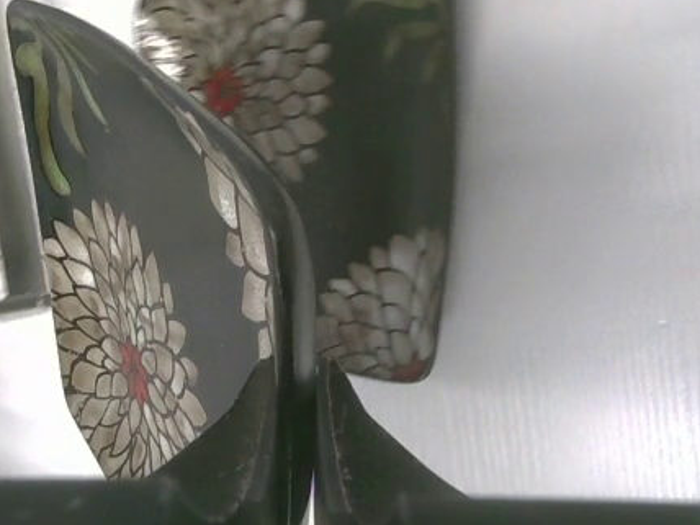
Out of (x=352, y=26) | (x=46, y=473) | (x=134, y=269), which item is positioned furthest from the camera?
(x=46, y=473)

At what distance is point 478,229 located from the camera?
0.287 m

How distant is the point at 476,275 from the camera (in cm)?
29.0

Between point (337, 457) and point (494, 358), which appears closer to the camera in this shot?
point (337, 457)

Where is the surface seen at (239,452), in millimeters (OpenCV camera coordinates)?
(-16, 27, 89)

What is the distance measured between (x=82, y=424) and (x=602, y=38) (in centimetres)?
27.0

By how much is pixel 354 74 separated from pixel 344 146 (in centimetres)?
3.2

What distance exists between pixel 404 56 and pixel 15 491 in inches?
10.29

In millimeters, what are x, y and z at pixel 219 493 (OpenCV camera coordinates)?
(-16, 27, 73)

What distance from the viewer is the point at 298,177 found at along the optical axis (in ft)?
1.039

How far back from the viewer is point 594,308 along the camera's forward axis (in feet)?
0.866

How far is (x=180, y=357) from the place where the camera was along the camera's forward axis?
8.87 inches

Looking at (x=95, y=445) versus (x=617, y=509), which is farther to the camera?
(x=95, y=445)

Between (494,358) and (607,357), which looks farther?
(494,358)

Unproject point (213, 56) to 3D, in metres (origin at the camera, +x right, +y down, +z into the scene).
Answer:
(-0.071, -0.106, 0.332)

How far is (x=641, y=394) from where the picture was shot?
10.14 inches

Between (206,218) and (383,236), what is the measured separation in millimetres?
116

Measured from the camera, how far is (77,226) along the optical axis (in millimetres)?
246

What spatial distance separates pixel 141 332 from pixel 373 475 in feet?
0.591

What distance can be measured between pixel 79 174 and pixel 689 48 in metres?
0.222

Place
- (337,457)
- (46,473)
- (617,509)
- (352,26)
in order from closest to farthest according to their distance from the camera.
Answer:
(617,509)
(337,457)
(352,26)
(46,473)

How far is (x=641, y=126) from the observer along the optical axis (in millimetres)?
247

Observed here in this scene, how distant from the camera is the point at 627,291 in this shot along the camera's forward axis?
25.6 cm
